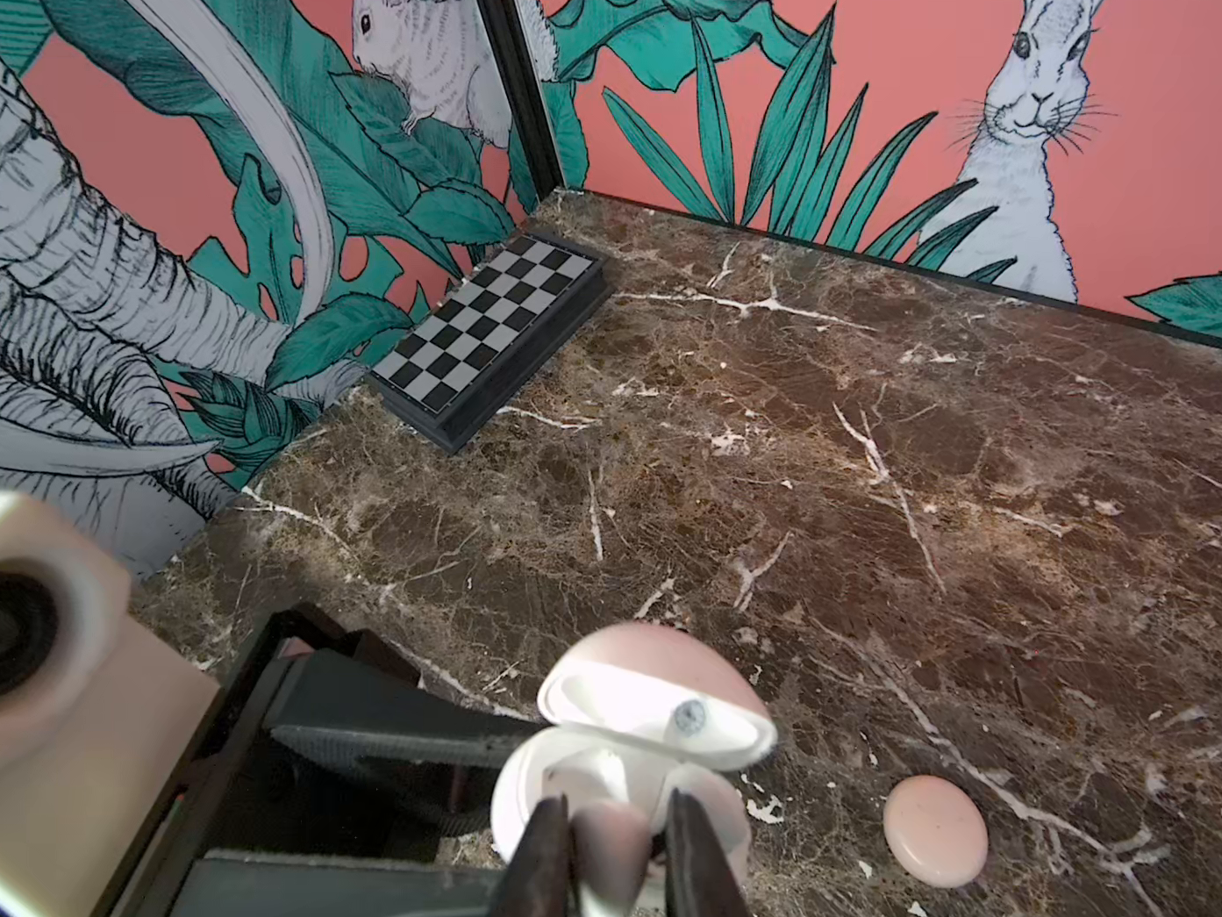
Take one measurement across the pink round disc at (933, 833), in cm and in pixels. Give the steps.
Actual size ≈ 5.0 cm
Opposite edges: (901, 865), (970, 797)
Apparent size = √((970 − 901)² + (865 − 797)²) = 97 px
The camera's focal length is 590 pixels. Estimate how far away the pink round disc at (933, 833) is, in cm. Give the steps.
Depth = focal length × actual size ÷ apparent size = 590 × 5.0 ÷ 97 = 30.4 cm
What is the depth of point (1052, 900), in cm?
30.1
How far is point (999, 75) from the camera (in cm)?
45.2
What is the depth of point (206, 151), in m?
0.510
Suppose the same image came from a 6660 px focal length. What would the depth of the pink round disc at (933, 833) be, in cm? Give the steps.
Depth = focal length × actual size ÷ apparent size = 6660 × 5.0 ÷ 97 = 343.3 cm
